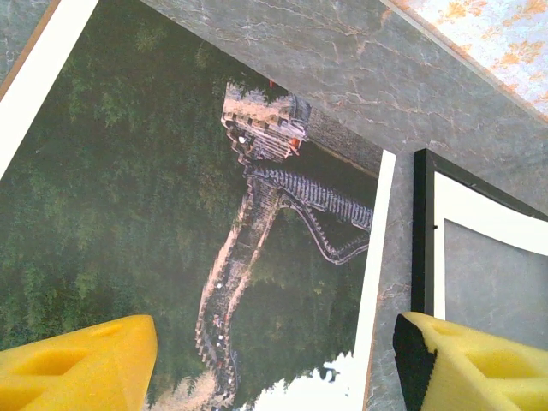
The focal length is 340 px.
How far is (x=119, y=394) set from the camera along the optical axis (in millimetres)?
75

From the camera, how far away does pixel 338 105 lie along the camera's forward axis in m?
0.32

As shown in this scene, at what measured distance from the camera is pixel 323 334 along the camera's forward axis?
0.26m

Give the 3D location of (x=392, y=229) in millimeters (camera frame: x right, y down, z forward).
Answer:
(121, 23, 330)

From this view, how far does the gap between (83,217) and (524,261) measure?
0.54 metres

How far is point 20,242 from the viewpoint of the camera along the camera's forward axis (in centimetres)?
17.3

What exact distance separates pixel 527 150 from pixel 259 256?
533 mm

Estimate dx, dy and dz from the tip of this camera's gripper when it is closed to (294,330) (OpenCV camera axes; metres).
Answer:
(0.017, 0.058, 0.156)

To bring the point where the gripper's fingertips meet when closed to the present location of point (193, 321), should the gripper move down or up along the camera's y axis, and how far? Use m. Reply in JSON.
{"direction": "down", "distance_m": 0.038}

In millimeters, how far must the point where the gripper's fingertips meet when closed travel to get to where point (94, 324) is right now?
136

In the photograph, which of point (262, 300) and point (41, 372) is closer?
point (41, 372)

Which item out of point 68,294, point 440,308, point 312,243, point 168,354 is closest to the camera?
point 68,294

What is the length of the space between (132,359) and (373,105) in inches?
13.21

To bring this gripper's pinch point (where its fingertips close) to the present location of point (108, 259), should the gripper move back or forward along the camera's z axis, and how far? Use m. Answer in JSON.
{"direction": "forward", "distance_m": 0.099}

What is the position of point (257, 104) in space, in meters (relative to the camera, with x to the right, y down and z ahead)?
(-0.010, -0.082, 0.269)

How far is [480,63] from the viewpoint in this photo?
20.55 inches

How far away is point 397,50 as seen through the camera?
15.47 inches

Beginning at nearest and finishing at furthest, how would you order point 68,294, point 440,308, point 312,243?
point 68,294
point 312,243
point 440,308

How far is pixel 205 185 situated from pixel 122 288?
84mm

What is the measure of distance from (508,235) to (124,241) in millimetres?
474

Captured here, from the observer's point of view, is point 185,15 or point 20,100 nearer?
point 20,100

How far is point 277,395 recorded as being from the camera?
233mm

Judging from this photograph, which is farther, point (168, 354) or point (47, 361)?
point (168, 354)

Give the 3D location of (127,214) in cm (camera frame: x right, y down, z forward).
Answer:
(-8.6, 0.5, 20.2)

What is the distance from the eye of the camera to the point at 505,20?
1.477ft

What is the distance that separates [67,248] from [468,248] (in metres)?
0.41

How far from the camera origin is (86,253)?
0.616 ft
